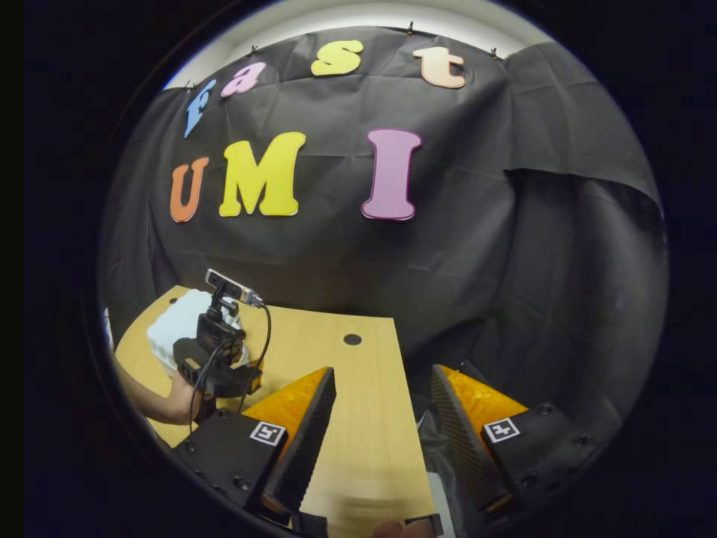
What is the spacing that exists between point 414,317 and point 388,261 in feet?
0.837

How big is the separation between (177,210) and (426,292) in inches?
37.51

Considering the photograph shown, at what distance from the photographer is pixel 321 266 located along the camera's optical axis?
814 mm

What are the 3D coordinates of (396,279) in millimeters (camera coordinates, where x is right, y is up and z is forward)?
(129, -39, 816)

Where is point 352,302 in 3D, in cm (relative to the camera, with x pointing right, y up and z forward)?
(-1.9, -12.9, 84.9)

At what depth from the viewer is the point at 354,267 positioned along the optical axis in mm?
809

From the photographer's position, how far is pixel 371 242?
78.1 cm

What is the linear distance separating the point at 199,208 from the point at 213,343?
2.120 ft

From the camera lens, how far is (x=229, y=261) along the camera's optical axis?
0.797 metres

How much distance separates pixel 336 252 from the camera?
0.797 meters

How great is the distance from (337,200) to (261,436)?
0.751 metres

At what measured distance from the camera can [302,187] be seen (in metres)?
0.736

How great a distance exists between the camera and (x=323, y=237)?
0.783 meters

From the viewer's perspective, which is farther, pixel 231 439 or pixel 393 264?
pixel 393 264

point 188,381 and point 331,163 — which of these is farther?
point 331,163

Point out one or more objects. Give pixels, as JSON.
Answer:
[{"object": "table", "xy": [352, 418]}, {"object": "suitcase", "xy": [174, 329]}]

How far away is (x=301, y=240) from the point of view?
78.9 cm

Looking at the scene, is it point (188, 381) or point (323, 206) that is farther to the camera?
point (323, 206)
